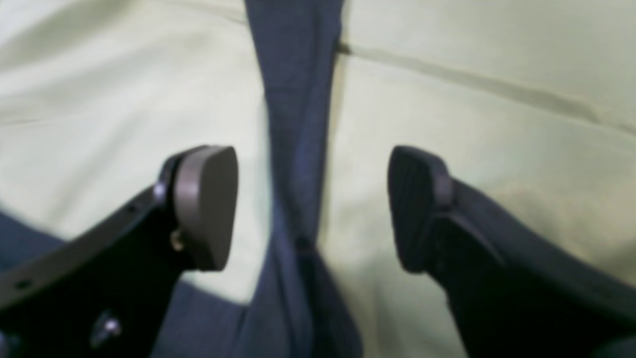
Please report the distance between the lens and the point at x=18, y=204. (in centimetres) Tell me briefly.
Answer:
Approximately 23.3 cm.
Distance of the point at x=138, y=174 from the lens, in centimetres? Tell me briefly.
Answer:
The camera is 23.0 cm from the point at x=138, y=174.
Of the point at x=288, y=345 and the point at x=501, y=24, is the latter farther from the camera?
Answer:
yes
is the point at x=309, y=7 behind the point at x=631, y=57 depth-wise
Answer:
yes
